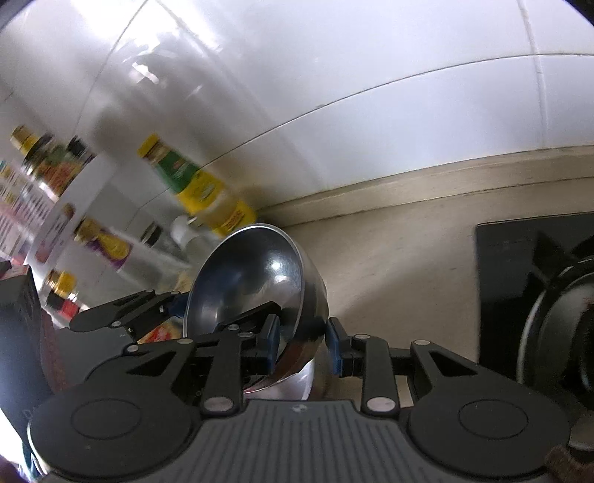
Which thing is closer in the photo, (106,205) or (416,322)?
(416,322)

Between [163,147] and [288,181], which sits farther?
[288,181]

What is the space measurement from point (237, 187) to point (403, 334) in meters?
0.34

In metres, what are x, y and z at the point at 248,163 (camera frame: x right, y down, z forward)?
(-0.078, -0.141, 0.396)

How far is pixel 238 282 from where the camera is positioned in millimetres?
196

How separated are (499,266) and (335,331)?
0.746 feet

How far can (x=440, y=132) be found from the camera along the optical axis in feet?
0.89

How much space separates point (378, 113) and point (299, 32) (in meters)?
0.13

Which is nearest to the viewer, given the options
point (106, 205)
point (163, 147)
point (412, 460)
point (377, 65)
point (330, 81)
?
point (412, 460)

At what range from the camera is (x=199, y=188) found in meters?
0.36

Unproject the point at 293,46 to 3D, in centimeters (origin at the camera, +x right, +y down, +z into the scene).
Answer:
(-0.7, -22.0, 22.9)

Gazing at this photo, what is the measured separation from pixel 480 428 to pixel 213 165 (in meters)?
0.45

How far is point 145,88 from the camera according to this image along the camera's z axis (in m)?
0.30

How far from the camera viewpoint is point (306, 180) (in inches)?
15.72

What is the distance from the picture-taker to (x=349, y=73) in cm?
24.3

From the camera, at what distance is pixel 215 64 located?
0.26 m

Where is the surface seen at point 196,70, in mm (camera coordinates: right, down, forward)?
(-128, -232, 269)

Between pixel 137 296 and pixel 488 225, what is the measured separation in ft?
1.21

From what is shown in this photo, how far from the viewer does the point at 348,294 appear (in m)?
0.33

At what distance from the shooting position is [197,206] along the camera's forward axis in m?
0.38

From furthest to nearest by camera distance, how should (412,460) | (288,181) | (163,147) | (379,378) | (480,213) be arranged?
(288,181), (163,147), (480,213), (379,378), (412,460)

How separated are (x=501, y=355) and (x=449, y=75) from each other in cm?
27.7

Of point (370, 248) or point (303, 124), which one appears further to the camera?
point (370, 248)
